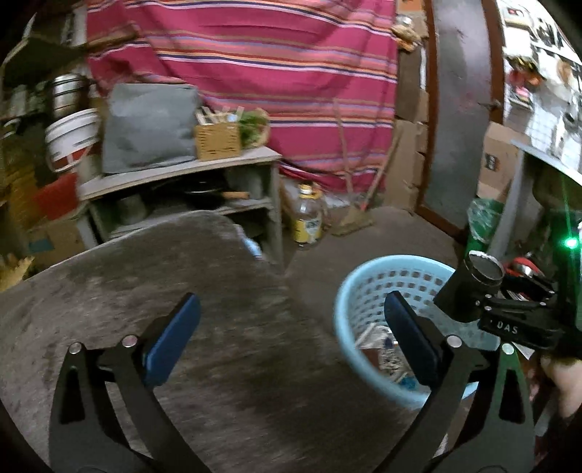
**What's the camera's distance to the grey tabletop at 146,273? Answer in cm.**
31.6 centimetres.

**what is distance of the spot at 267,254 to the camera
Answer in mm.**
1107 millimetres.

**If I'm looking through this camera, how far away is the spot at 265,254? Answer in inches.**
43.9 inches.

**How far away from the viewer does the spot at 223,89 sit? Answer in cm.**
89.7 centimetres.

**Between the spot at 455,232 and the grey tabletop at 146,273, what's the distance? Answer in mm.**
1684 millimetres.

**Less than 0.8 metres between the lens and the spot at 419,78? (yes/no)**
No.

